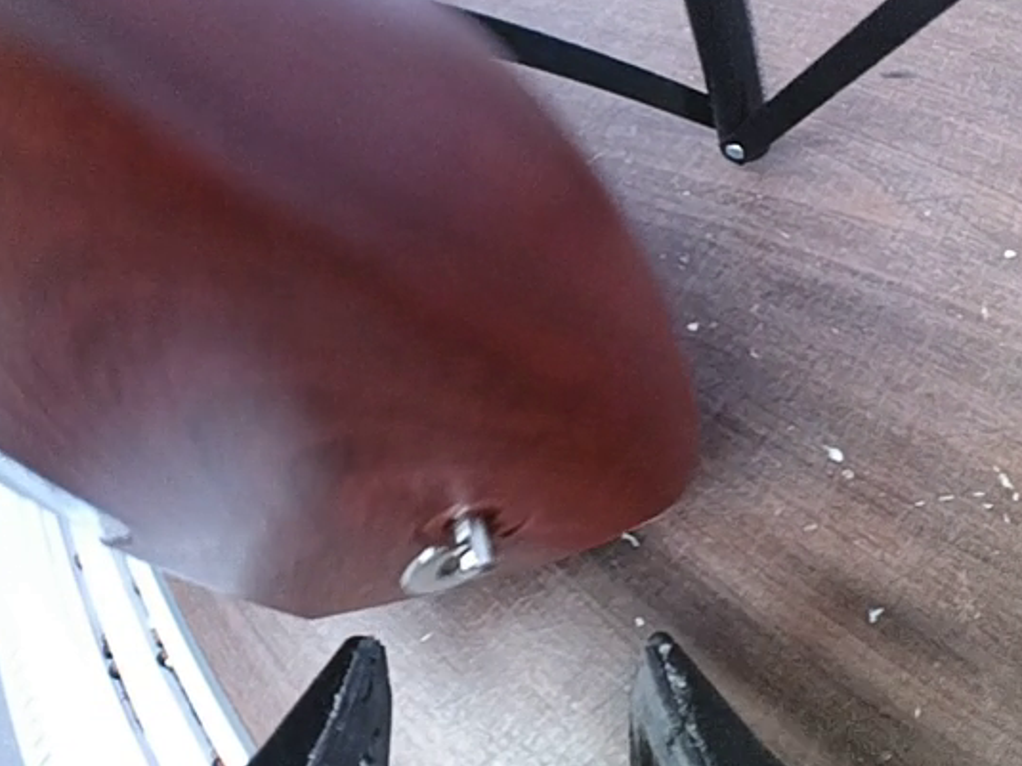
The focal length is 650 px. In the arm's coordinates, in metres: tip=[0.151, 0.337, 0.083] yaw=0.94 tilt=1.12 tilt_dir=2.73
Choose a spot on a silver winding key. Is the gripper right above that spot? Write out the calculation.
Silver winding key: pixel (449, 556)
Where the gripper would land: (624, 693)
Offset right in the image: about -0.010 m
Offset up in the image: about 0.020 m
Image right, in the arm's axes = (cos(yaw), sin(yaw)) = (cos(0.94), sin(0.94)) = (0.590, 0.808)
Image up, in the arm's axes = (-sin(yaw), cos(yaw)) = (-0.808, 0.590)
Move = offset right * image right + offset up * image up = -0.010 * (0.590, 0.808) + 0.020 * (-0.808, 0.590) = (-0.022, 0.004) m
New position = tip + move = (0.151, 0.337) + (-0.022, 0.004) = (0.129, 0.341) m
Length of the move = sqrt((-0.022)^2 + 0.004^2) = 0.022 m
Lined up (within 0.02 m)? 0.022 >= 0.02, so no
